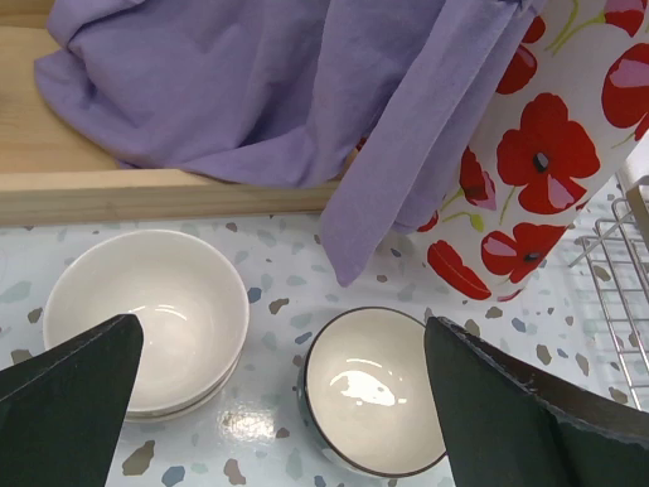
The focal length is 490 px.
camera-to-point at [319, 252] distance ... 44cm
the point at [248, 39] depth value ... 36cm
straight-line distance the point at [325, 361] to the point at [248, 39] ... 25cm
the point at [325, 361] z distance from camera ... 38cm
measured depth of the point at [446, 24] ... 18cm
